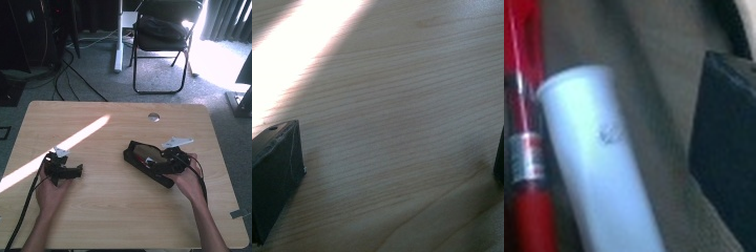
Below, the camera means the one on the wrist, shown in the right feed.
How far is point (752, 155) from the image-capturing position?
9.0 centimetres

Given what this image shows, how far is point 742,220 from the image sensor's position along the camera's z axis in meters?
0.09

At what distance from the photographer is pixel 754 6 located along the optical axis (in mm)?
225

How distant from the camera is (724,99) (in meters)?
0.10
